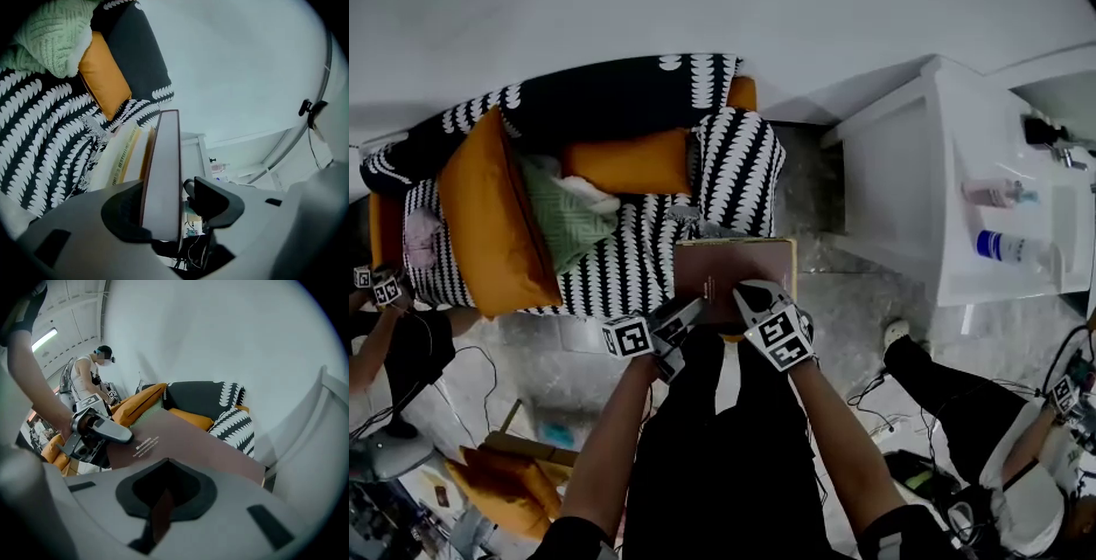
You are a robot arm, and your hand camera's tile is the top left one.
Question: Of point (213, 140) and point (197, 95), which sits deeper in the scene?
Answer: point (213, 140)

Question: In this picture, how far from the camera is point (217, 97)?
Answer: approximately 494 millimetres

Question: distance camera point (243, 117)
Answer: approximately 587 millimetres

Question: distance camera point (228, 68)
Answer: approximately 354 millimetres

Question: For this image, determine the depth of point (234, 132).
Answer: approximately 708 millimetres

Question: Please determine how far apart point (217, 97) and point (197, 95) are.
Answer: approximately 136 millimetres

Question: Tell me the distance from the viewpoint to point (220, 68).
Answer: approximately 363 millimetres

